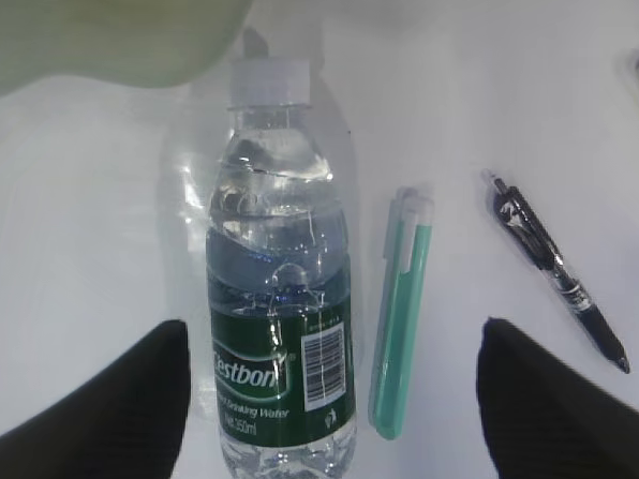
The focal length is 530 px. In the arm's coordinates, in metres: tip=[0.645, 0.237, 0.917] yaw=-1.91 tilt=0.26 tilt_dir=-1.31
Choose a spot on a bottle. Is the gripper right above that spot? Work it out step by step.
Bottle: at (282, 334)
Where the gripper would land: (286, 258)
Error right in the picture ≈ -0.002 m
Error up in the picture ≈ -0.028 m
Picture right, in the arm's axes = (cos(yaw), sin(yaw)) = (cos(-1.91), sin(-1.91)) = (-0.333, -0.943)
Picture up, in the arm's axes = (-sin(yaw), cos(yaw)) = (0.943, -0.333)
Move = error right × picture right + error up × picture up = -0.002 × (-0.333, -0.943) + (-0.028) × (0.943, -0.333) = (-0.026, 0.011) m
Target = tip + move = (0.645, 0.237) + (-0.026, 0.011) = (0.619, 0.248) m
Length of the move = √((-0.026)² + 0.011²) = 0.028 m
Lined up (within 0.02 m)? 0.028 ≥ 0.02, so no
